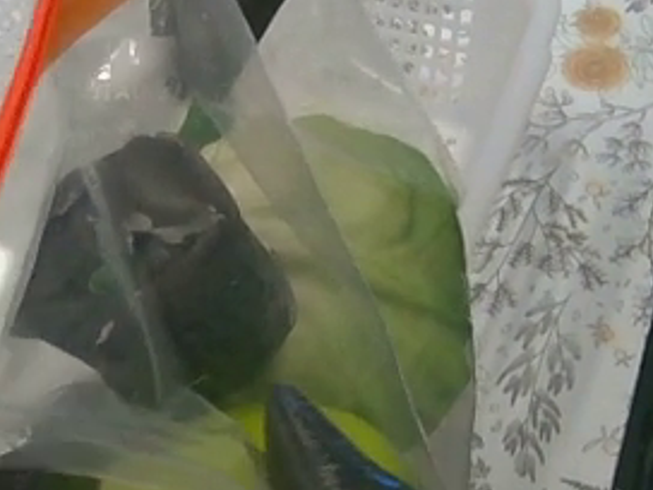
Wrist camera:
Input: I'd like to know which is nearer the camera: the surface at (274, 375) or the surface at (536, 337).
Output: the surface at (274, 375)
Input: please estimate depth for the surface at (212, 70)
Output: It's 17.0cm away.
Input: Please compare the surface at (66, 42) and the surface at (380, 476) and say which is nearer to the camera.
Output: The nearer one is the surface at (380, 476).
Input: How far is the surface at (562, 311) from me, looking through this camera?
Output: Close to 52.8cm.
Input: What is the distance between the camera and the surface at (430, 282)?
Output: 22.3cm or so.
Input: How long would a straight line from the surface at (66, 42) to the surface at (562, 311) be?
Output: Just about 42.8cm.
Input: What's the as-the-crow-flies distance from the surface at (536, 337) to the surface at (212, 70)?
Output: It's about 38.3cm.
